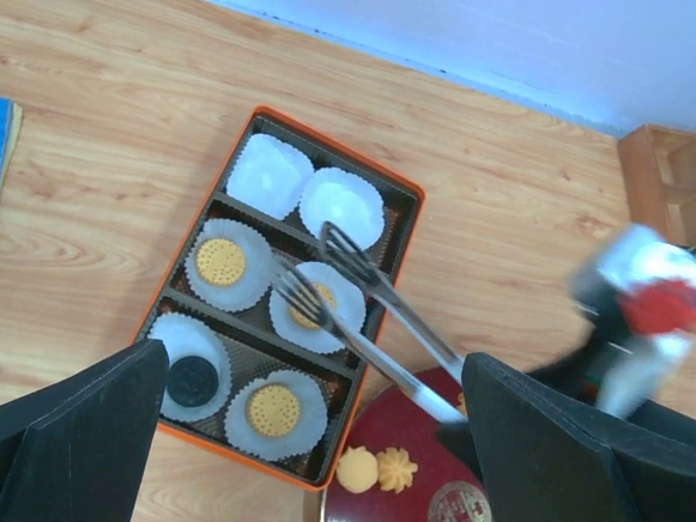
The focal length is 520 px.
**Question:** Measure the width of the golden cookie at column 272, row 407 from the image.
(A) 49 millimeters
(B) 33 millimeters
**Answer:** A

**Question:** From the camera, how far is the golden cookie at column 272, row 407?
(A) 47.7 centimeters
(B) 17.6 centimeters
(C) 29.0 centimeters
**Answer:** A

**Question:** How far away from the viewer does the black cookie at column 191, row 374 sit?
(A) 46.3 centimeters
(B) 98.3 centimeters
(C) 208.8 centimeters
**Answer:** A

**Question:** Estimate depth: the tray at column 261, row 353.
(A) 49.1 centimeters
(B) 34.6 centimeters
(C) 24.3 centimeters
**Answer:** A

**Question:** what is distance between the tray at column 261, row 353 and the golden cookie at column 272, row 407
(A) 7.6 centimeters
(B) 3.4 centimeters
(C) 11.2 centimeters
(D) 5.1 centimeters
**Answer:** D

